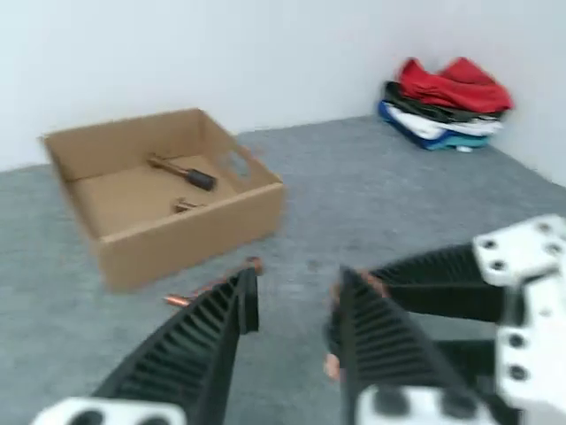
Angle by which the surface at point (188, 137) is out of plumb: 1 degree
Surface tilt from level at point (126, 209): 1 degree
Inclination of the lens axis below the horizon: 39 degrees
